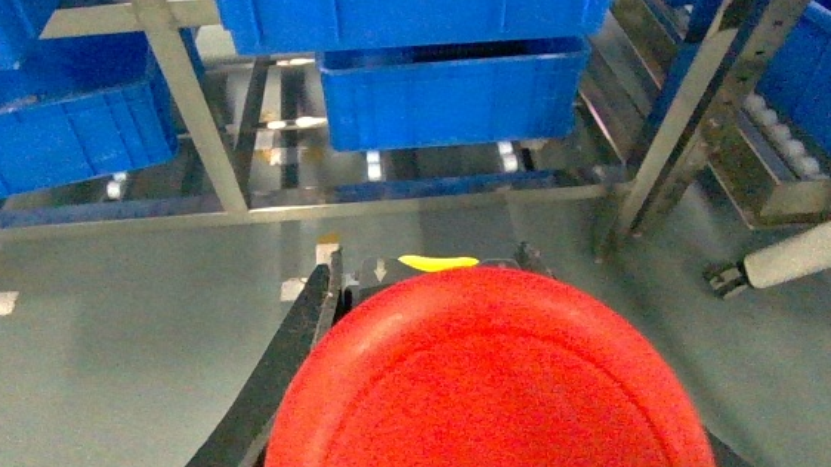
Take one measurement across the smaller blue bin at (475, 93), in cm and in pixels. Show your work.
Actual size ≈ 40.0 cm
Opposite edges: (326, 102), (577, 87)
Size in the image = √((577 - 326)² + (102 - 87)²) = 251 px
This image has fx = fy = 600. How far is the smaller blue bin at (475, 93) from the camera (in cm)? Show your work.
Distance from the camera = focal length · actual size / size in the image = 600 · 40.0 / 251 = 95.6 cm
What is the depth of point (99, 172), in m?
0.996
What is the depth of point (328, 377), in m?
0.061
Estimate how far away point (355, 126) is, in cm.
98.1
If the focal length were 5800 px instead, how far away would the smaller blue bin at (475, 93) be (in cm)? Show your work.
Distance from the camera = focal length · actual size / size in the image = 5800 · 40.0 / 251 = 924.3 cm
